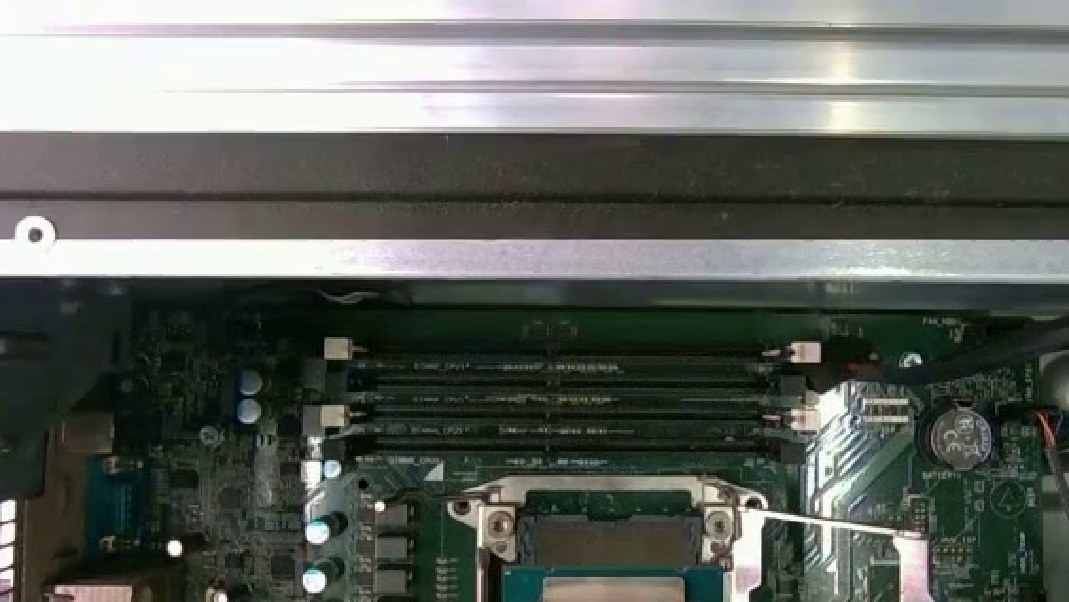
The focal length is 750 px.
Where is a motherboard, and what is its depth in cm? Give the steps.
Position in the image: (303, 445)
Endpoints: (88, 544), (1039, 514)
Size in the image = √((1039 - 88)² + (544 - 514)²) = 951 px
True size ≈ 30.4 cm
Distance from the camera = focal length · true size / size in the image = 750 · 30.4 / 951 = 24.0 cm
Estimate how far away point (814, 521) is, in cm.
24.2
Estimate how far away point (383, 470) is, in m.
0.240
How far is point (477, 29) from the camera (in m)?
0.266
